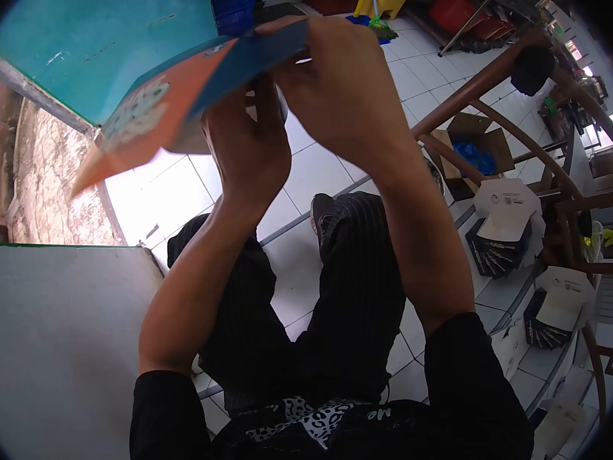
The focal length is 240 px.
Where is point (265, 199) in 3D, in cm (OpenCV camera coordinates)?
(-3.7, -2.8, 20.9)

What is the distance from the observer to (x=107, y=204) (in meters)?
0.965

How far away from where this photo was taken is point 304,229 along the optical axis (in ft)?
2.681

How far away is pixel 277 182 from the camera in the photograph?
0.671ft

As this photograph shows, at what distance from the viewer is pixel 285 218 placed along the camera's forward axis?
0.932m

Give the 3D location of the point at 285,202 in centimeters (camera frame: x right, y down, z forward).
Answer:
(-9.2, -12.2, 102.7)

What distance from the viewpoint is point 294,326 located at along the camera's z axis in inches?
30.10

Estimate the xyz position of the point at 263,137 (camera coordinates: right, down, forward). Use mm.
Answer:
(-34, -74, 175)

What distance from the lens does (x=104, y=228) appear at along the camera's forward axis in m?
1.713

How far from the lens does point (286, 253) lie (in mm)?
788

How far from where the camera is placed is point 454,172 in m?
0.918

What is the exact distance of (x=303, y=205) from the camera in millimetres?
1068

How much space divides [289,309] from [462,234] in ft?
2.139
